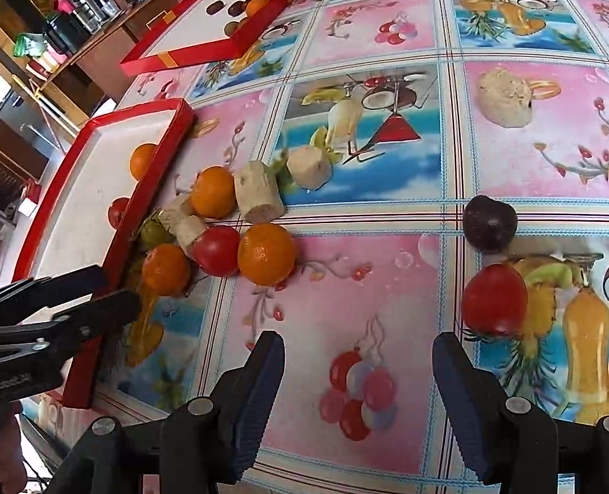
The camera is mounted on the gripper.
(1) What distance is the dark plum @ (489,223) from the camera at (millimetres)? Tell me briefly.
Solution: The dark plum @ (489,223) has a depth from the camera of 148 millimetres.
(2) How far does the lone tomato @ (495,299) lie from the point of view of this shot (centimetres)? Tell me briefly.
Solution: The estimated depth of the lone tomato @ (495,299) from the camera is 13 centimetres.
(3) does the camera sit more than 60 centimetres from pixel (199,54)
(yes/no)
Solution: No
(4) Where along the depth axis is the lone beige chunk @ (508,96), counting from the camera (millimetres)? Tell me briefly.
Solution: The distance between the lens and the lone beige chunk @ (508,96) is 167 millimetres.
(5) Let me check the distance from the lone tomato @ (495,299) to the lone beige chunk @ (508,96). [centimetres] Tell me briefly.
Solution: The straight-line distance between the lone tomato @ (495,299) and the lone beige chunk @ (508,96) is 13 centimetres.
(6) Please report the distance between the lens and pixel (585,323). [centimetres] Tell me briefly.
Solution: In this image, the depth of pixel (585,323) is roughly 13 centimetres.
